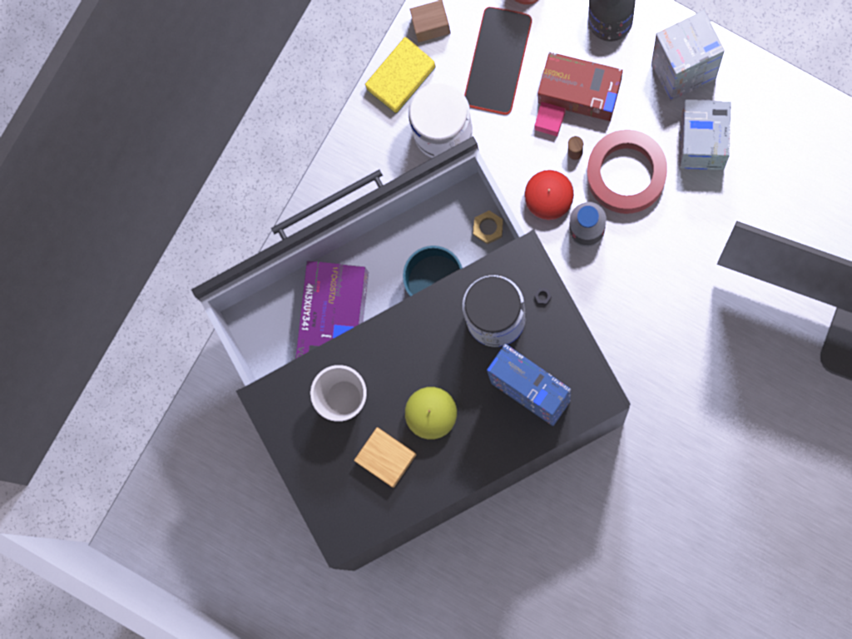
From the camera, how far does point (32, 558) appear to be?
2.94 metres

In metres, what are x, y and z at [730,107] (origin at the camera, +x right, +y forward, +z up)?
(0.425, 3.350, 0.296)

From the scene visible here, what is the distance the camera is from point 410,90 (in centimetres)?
346.3

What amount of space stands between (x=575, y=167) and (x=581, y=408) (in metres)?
0.50

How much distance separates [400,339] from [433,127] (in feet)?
1.19

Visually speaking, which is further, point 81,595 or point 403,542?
point 403,542

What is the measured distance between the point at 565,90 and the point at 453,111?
17.9 cm

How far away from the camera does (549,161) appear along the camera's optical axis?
3.47 meters

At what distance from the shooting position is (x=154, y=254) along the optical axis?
411.4 cm

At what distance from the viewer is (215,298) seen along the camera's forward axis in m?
3.20

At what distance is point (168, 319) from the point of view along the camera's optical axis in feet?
13.66

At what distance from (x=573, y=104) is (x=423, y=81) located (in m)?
0.23

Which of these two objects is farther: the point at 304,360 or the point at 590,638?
the point at 590,638

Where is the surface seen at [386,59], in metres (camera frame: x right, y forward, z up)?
(-0.057, 3.470, 0.376)

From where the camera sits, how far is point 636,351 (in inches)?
135.29

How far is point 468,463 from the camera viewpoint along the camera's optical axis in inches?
122.30

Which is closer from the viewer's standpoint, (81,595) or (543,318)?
(81,595)
